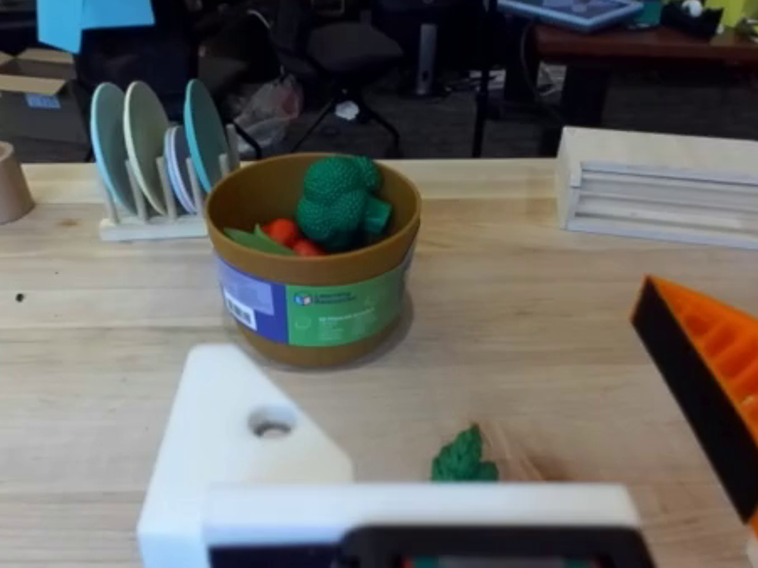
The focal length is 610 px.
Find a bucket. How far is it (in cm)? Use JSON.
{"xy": [315, 306], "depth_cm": 36.7}
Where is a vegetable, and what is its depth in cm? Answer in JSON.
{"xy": [342, 209], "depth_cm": 40.9}
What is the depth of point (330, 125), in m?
2.936
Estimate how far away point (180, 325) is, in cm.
44.9
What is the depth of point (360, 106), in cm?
282.9
